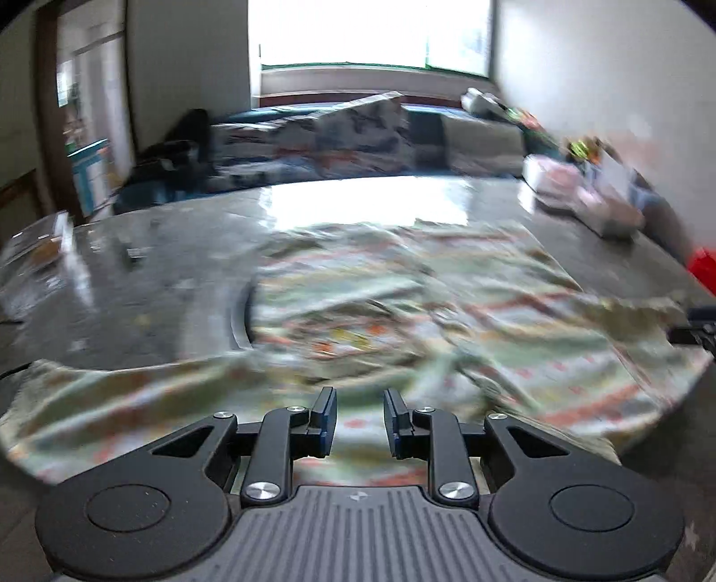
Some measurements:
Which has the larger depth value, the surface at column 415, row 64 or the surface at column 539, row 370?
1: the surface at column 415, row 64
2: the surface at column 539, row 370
1

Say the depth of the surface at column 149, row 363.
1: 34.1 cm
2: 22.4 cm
2

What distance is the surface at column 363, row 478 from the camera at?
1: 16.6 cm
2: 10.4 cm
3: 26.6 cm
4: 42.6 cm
1

